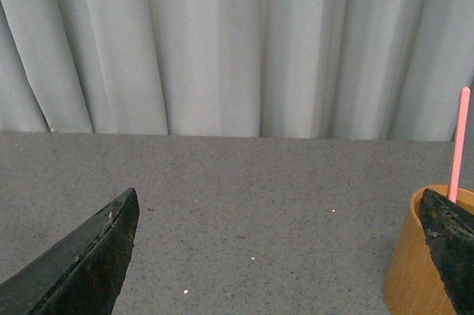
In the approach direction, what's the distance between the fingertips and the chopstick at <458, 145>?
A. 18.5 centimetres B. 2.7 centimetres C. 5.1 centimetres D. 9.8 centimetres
A
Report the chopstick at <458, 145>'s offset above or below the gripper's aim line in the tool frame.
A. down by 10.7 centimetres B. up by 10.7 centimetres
A
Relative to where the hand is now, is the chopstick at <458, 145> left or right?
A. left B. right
B
